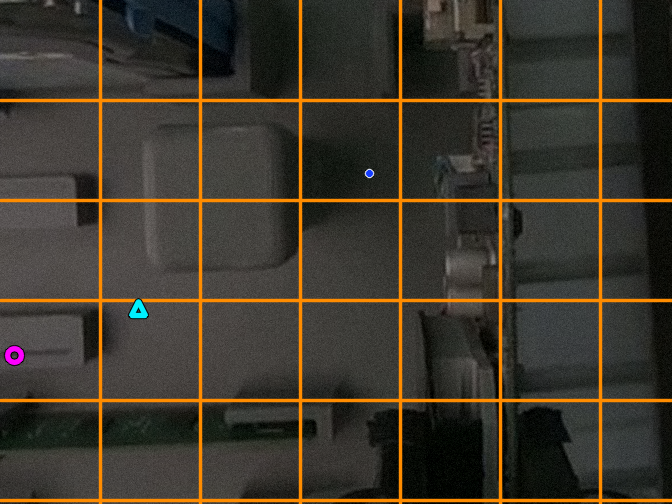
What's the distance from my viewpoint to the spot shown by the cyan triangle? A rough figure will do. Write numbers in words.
Thirteen inches.
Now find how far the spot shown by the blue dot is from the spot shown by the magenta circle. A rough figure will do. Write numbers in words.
Five inches.
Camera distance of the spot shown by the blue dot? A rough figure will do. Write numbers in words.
Twelve inches.
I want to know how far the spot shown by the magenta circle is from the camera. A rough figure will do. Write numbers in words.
Thirteen inches.
